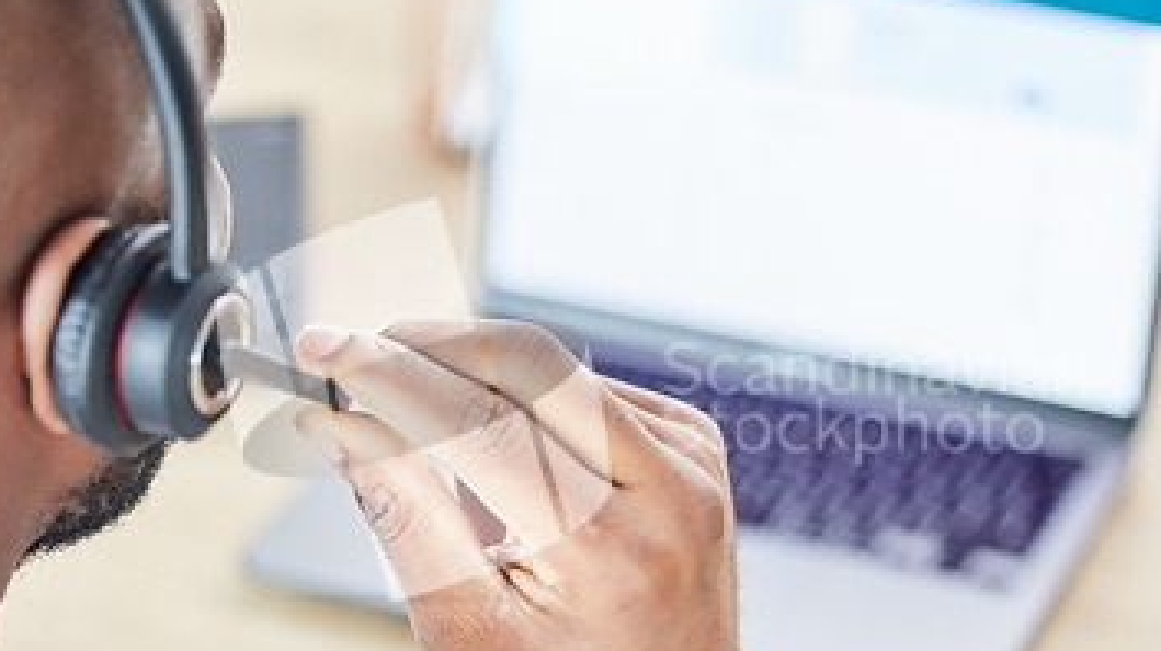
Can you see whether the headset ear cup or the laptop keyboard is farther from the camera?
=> Ranking the headset ear cup and the laptop keyboard by depth, the farther comes out as the laptop keyboard.
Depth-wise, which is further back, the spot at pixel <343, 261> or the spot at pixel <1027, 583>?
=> From the camera's viewpoint, the farther of the spot at pixel <343, 261> and the spot at pixel <1027, 583> is the spot at pixel <1027, 583>.
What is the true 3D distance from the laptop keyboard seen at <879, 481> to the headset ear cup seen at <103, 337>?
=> The Euclidean distance from the laptop keyboard seen at <879, 481> to the headset ear cup seen at <103, 337> measures 1.9 feet.
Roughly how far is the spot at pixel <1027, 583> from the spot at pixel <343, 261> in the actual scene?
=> Straight-line distance, the spot at pixel <1027, 583> to the spot at pixel <343, 261>: 1.2 feet.
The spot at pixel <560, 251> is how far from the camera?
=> The spot at pixel <560, 251> is at a depth of 5.0 feet.
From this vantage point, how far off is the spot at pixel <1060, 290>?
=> From the lens, the spot at pixel <1060, 290> is about 4.8 feet away.
